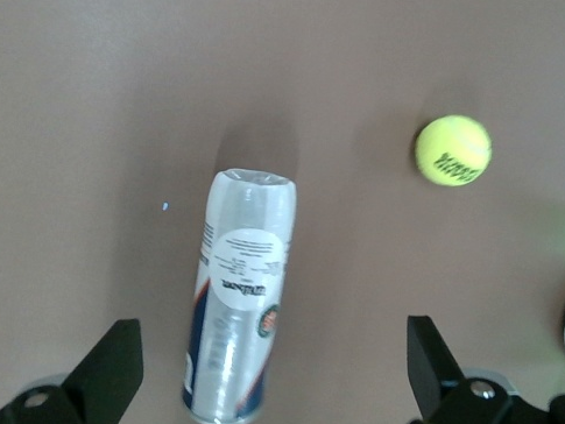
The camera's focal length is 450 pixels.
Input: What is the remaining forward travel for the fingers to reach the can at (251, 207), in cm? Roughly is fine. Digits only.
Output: 20
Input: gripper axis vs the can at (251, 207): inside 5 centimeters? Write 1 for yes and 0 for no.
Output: 1
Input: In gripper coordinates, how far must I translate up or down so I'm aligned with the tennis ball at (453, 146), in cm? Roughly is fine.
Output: up by 4
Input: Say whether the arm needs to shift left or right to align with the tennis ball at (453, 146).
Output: right
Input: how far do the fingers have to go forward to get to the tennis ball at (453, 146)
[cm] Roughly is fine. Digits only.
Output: 25
